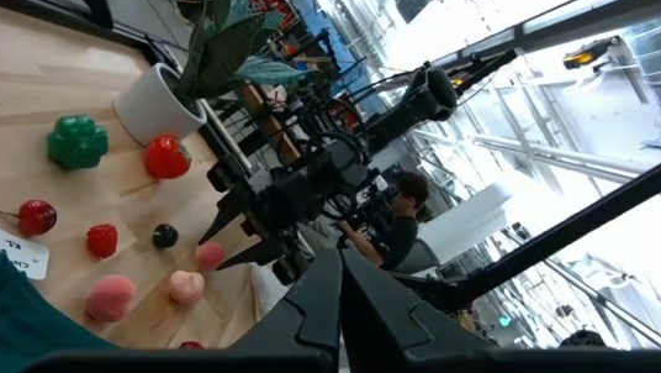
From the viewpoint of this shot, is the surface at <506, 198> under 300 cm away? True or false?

false

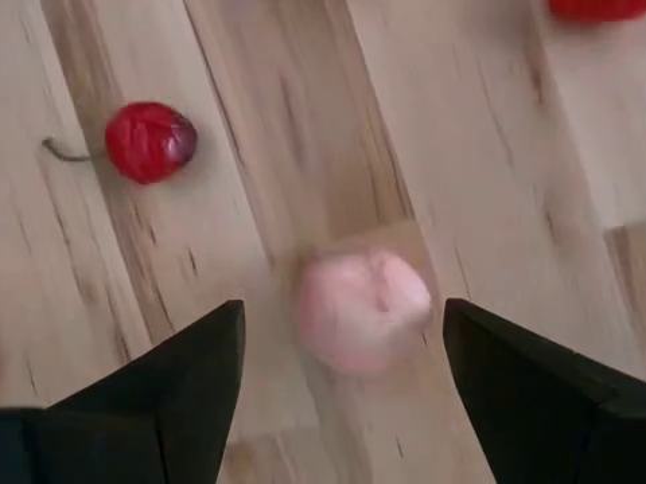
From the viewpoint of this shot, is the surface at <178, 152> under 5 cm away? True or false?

false

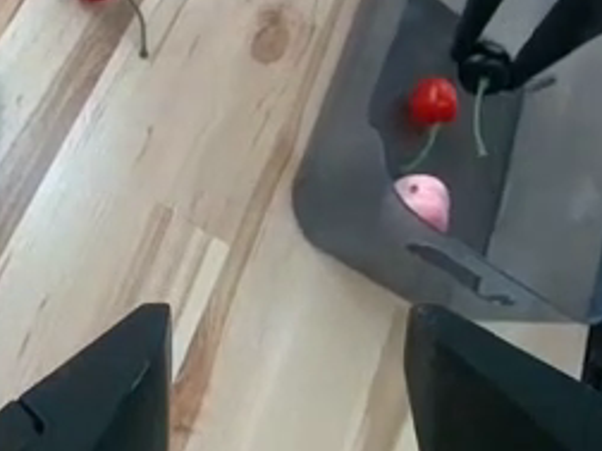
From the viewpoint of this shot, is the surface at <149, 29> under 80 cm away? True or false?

true

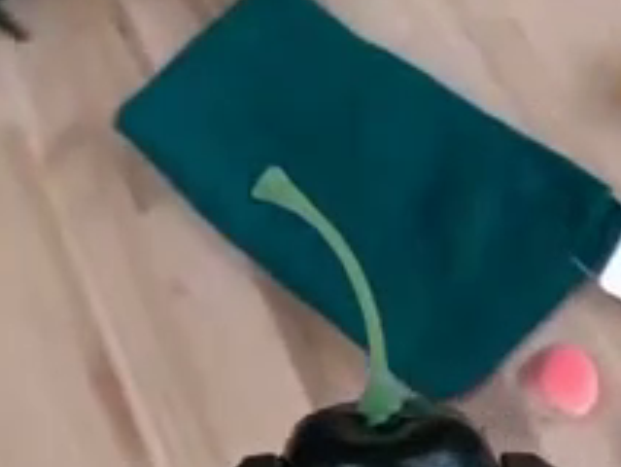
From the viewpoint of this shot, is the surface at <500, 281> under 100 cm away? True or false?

true

